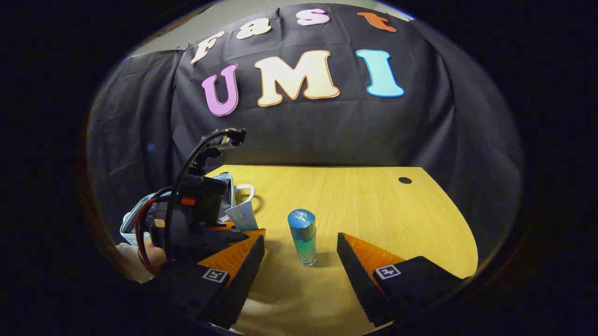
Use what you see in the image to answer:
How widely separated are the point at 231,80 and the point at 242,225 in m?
0.765

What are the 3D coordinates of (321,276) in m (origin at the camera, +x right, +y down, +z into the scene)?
(0.045, 0.228, 0.224)

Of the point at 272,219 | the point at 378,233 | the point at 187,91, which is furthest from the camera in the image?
the point at 187,91

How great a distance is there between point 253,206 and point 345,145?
49.3cm

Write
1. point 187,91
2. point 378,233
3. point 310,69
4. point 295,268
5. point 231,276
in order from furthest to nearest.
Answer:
point 187,91, point 310,69, point 378,233, point 295,268, point 231,276

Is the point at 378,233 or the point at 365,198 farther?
the point at 365,198

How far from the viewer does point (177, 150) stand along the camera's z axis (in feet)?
2.829

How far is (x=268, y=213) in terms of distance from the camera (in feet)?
1.402

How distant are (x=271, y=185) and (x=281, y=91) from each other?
480mm

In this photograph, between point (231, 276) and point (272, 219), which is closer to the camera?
point (231, 276)

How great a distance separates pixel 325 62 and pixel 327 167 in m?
0.573

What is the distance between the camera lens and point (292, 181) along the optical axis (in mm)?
608

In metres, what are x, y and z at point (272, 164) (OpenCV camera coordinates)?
(-0.143, -0.051, 0.803)

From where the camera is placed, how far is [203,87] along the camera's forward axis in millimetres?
616

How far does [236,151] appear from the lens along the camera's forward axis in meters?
0.813

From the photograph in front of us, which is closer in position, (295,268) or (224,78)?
(295,268)

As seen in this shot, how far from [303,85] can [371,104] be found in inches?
12.13

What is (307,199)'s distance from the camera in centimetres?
48.5

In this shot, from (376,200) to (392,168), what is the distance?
33.4 cm

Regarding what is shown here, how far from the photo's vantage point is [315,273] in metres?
0.233

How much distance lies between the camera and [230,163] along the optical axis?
869mm

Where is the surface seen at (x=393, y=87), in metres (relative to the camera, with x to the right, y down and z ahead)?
(0.417, -0.422, 0.465)

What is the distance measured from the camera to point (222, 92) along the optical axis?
62.1cm
